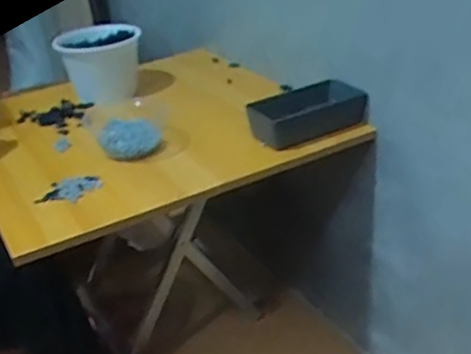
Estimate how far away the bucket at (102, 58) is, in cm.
106.3
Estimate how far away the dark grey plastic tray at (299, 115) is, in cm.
90.3
